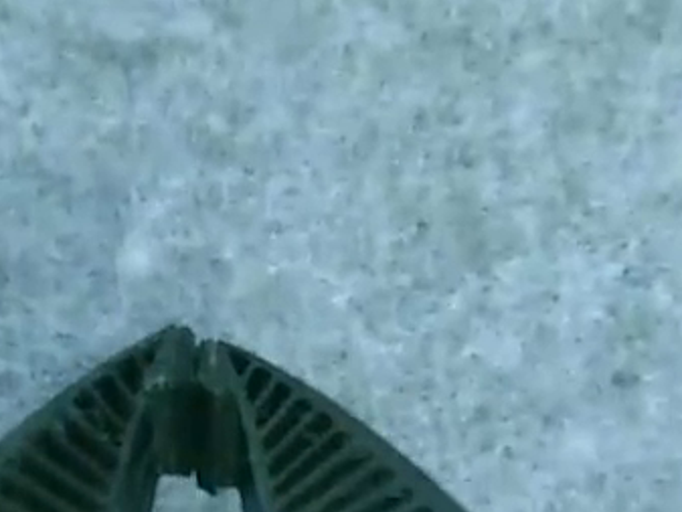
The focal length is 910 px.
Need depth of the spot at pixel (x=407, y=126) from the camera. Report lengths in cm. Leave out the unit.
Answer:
13.6
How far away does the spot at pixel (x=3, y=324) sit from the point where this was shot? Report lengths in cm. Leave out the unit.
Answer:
12.8
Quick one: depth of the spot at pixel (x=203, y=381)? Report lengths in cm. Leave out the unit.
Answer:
11.3
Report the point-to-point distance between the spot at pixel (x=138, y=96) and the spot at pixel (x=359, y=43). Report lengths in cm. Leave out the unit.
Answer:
3.4
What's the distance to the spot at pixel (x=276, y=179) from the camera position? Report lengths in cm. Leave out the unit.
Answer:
13.3
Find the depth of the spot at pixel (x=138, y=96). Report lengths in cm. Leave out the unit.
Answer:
13.1
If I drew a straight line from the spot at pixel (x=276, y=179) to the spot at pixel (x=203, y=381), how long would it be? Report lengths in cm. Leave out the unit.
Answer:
3.4
